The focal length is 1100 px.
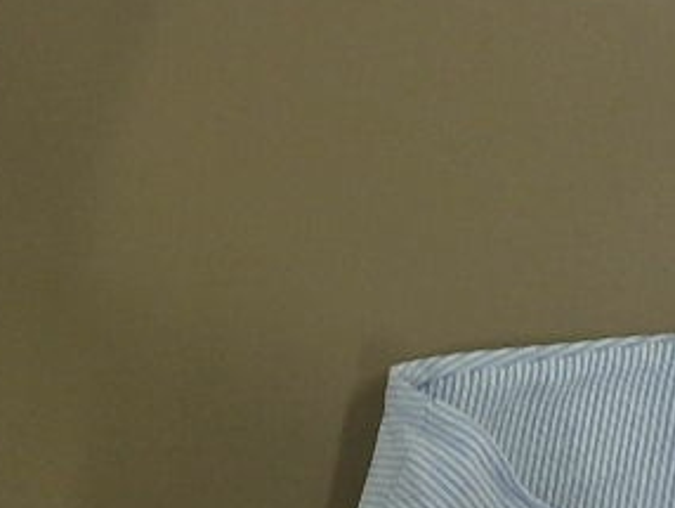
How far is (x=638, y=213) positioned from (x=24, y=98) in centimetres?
18.8

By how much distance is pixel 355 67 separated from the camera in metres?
0.340

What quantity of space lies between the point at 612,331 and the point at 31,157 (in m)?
0.181

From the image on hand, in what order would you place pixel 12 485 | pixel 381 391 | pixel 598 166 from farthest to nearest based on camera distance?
pixel 598 166
pixel 381 391
pixel 12 485

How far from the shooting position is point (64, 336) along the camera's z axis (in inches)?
12.30

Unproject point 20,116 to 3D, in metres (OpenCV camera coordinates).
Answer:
(-0.092, -0.039, 0.323)

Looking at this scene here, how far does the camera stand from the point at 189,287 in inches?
12.61

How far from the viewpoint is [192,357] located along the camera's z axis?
1.038ft

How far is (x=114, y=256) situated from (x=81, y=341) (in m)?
0.026

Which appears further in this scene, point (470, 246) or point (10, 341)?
point (470, 246)

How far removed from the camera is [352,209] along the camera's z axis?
332mm

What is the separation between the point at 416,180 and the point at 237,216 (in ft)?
0.182

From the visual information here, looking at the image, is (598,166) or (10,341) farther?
(598,166)

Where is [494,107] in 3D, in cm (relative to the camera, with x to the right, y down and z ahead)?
(4.8, -4.5, 34.4)

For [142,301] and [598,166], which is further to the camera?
[598,166]

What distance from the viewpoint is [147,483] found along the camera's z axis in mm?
308

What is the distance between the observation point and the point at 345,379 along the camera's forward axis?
32.2 cm

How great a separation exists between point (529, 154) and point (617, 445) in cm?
9.3

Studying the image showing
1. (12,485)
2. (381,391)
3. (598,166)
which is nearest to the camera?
(12,485)

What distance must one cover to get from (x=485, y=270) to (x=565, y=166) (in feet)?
0.139

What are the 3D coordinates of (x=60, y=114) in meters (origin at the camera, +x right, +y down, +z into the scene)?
(-0.081, -0.040, 0.325)

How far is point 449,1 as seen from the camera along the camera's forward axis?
13.74 inches

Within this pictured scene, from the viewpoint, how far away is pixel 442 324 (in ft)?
1.079
